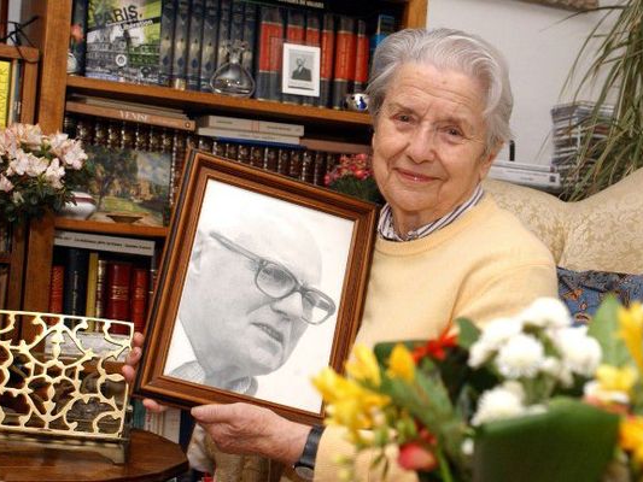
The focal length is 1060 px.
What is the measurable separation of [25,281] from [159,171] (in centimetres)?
49

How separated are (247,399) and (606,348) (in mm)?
953

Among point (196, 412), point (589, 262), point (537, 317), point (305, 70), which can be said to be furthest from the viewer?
point (305, 70)

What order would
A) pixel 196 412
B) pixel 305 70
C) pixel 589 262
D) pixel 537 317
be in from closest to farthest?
pixel 537 317
pixel 196 412
pixel 589 262
pixel 305 70

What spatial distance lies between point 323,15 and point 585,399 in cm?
238

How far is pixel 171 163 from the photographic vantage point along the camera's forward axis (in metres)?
2.88

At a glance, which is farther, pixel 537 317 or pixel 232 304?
pixel 232 304

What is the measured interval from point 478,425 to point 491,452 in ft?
0.06

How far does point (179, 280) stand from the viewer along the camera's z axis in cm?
168

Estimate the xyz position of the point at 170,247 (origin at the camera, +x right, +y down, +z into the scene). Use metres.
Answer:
(-0.24, 0.01, 1.67)

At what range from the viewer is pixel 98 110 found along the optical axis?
2722mm

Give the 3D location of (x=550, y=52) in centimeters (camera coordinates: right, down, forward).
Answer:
(73, -60, 339)

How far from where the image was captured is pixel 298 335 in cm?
171

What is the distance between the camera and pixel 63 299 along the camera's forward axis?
2.73m

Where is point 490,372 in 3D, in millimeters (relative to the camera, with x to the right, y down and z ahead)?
(124, 97, 780)

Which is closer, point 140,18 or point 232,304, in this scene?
point 232,304

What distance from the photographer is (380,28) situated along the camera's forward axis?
294cm

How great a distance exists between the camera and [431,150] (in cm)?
179

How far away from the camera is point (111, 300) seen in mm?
2786

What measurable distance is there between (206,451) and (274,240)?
47 cm

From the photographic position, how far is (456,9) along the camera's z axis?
3242 mm

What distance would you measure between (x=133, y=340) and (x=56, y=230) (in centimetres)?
87

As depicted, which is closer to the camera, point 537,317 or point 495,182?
point 537,317
